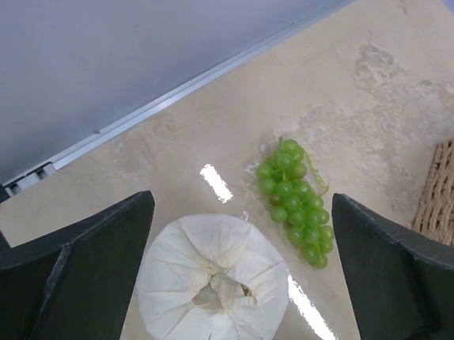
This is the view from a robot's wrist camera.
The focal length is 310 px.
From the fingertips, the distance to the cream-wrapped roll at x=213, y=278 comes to 0.117 metres.
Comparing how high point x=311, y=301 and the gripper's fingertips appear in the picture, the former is lower.
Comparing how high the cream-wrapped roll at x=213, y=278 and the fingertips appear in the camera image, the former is lower.
